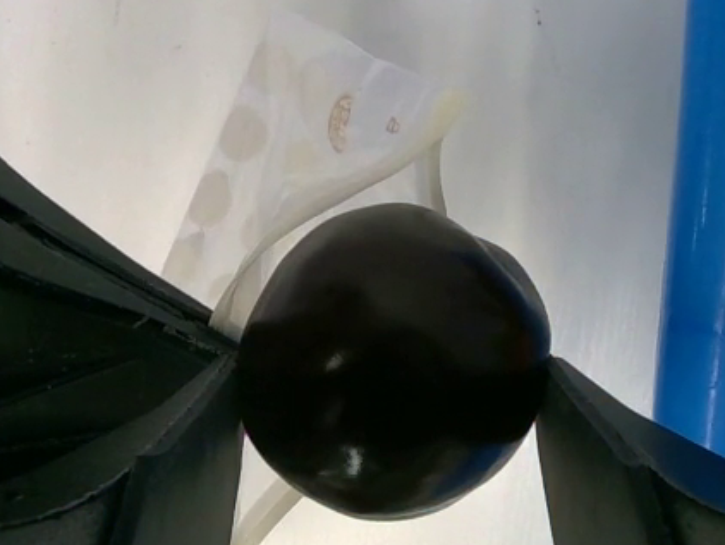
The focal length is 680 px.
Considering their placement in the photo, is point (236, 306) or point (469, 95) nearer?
point (236, 306)

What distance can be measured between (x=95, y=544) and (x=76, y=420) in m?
0.076

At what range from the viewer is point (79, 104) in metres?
0.389

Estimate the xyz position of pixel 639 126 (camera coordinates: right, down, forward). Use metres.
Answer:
(0.106, -0.056, 0.253)

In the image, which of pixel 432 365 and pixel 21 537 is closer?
pixel 21 537

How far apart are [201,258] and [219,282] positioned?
0.65 inches

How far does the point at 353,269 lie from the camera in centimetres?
12.6

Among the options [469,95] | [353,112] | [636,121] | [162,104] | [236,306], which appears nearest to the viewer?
[236,306]

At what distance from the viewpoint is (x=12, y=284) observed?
11.6 centimetres

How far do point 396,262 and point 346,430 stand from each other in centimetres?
3.2

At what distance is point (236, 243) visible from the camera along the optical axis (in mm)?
344

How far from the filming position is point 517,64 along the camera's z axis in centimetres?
27.2

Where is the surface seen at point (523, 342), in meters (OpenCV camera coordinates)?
(0.030, 0.013, 0.126)

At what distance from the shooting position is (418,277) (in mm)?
123

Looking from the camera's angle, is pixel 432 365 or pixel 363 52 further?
pixel 363 52

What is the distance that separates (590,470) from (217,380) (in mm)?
68

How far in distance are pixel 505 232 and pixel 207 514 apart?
0.199m

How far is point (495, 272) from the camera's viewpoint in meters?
0.129

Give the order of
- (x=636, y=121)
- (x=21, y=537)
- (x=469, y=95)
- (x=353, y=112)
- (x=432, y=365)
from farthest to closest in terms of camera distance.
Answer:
(x=353, y=112) → (x=469, y=95) → (x=636, y=121) → (x=432, y=365) → (x=21, y=537)

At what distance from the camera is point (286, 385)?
12.5 centimetres

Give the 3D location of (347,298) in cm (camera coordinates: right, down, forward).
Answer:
(-0.3, 0.5, 12.3)

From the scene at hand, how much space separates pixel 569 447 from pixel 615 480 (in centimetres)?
2.4

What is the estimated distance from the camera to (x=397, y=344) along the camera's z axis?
4.70 inches
